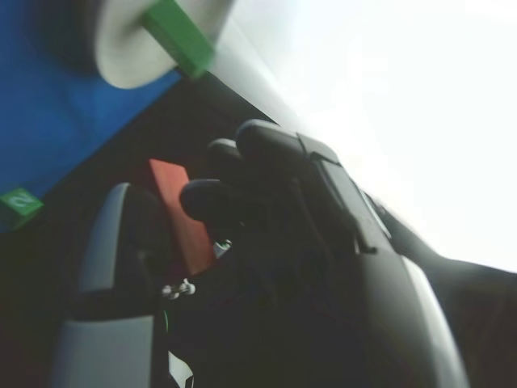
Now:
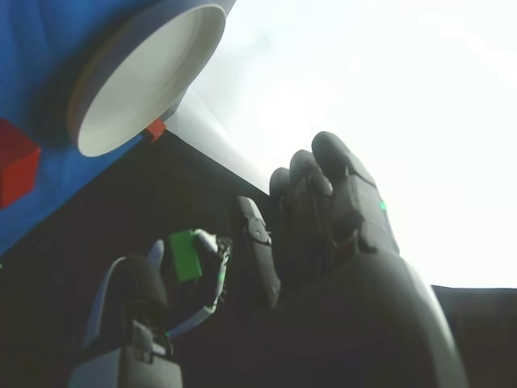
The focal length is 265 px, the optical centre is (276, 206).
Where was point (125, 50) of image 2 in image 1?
out of view
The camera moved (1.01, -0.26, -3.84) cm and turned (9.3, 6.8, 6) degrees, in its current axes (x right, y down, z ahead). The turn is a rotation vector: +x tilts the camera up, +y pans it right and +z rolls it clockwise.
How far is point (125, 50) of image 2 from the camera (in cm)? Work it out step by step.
Same point in image 1: out of view, so can't triangulate
Depth by eye ≈ 18.3 cm
